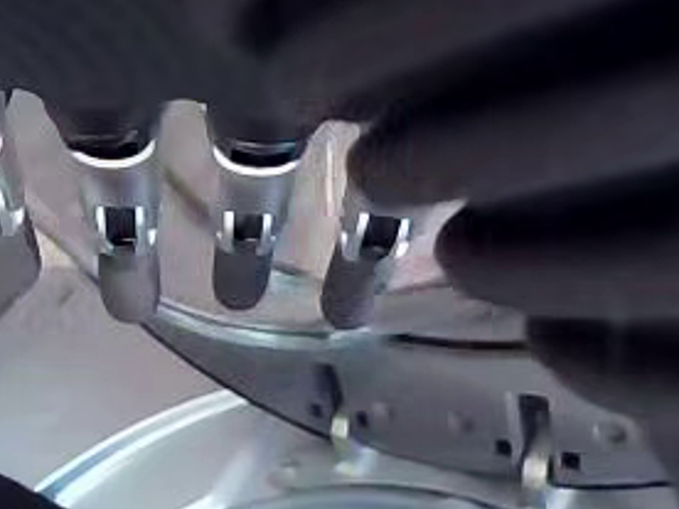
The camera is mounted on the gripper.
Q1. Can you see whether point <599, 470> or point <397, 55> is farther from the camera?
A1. point <599, 470>

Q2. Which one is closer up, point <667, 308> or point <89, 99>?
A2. point <667, 308>

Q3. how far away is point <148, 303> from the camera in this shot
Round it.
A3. approx. 18 centimeters

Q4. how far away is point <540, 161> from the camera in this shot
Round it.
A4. approx. 6 centimeters

